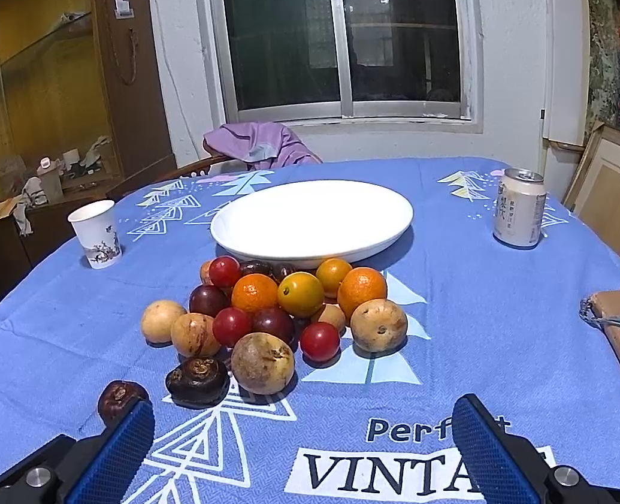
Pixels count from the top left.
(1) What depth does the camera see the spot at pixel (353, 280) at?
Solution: approx. 31.1 cm
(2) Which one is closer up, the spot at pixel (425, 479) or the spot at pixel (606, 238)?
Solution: the spot at pixel (425, 479)
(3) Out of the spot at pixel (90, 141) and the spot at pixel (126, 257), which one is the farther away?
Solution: the spot at pixel (90, 141)
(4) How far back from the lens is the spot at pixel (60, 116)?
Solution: approx. 129.6 cm
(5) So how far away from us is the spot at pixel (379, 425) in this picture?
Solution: approx. 22.1 cm
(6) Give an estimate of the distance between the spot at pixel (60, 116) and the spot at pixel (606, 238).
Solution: approx. 226.8 cm
